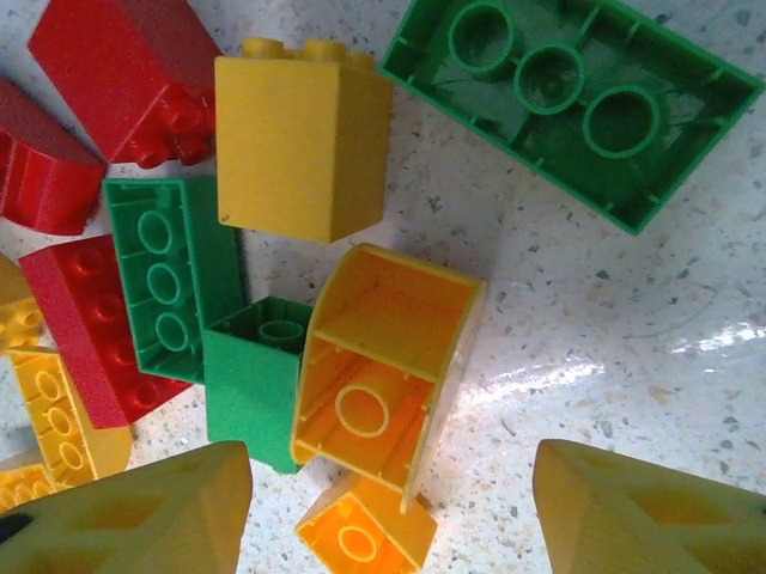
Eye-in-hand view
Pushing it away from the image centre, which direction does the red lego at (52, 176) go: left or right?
left
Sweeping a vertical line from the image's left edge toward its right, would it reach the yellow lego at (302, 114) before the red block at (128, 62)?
no
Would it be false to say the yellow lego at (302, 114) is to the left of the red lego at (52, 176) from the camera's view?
yes
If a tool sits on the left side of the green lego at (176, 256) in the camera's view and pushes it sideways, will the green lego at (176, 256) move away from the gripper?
no
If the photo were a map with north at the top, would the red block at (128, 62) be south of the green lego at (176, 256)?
no
